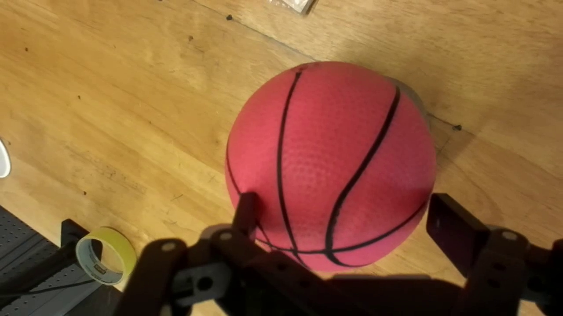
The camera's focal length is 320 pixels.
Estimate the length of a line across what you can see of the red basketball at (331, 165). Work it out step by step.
Physical span ~ 10.3 cm
Edges: (235, 120), (425, 209)
Span in pixels = sqrt((425 - 235)**2 + (209 - 120)**2) = 210 px
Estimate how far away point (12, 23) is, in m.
0.40
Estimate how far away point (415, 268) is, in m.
0.30
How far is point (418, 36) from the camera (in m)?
0.24
